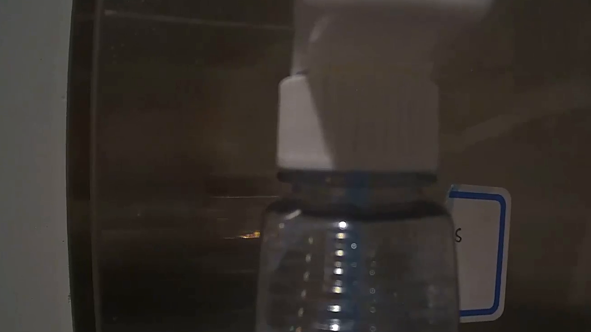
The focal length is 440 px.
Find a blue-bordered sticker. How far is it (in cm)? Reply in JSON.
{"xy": [479, 210], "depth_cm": 18.7}
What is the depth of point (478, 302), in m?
0.189
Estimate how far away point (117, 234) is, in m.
0.135
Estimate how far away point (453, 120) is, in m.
0.181
